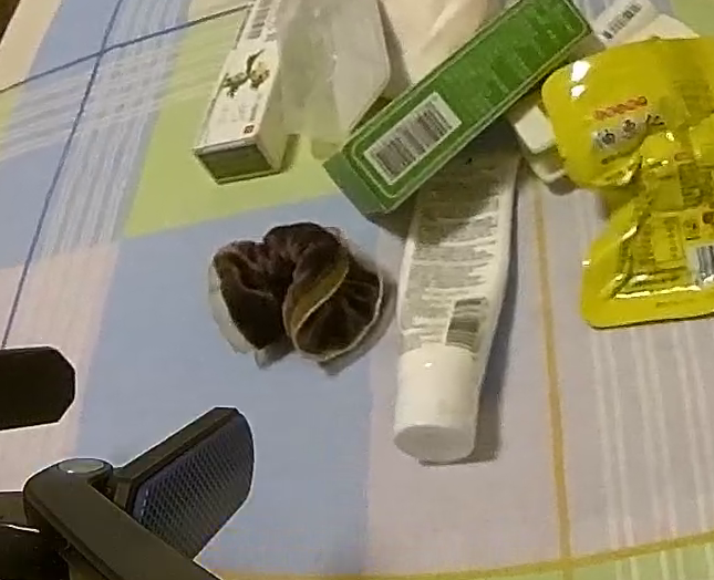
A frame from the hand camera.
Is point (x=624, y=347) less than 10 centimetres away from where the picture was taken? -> nope
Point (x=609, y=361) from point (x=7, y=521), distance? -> around 231 millimetres
